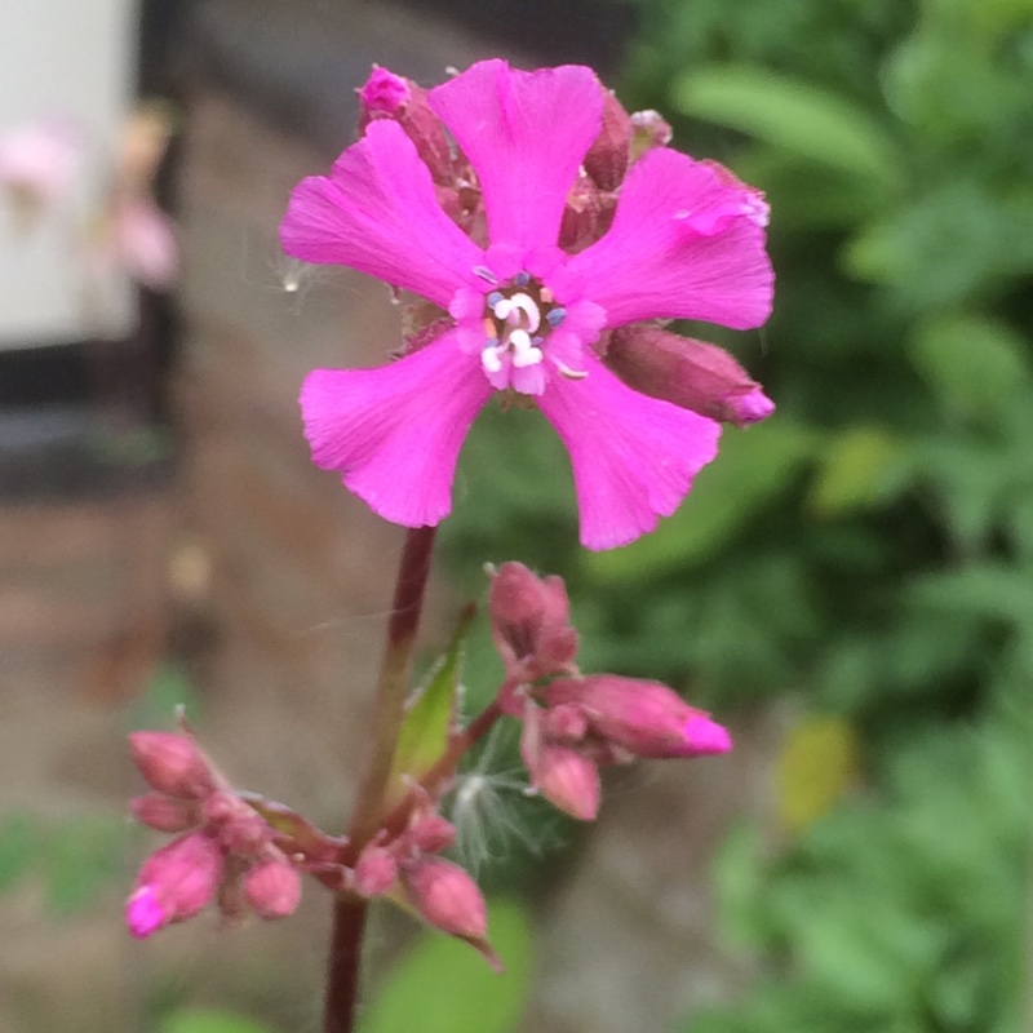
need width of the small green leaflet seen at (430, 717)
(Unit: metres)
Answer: 0.002 m
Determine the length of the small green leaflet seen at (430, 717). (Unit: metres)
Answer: 0.011 m
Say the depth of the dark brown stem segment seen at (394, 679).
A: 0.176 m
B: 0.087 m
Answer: B
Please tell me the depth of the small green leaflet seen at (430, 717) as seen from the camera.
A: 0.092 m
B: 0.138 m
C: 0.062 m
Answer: A
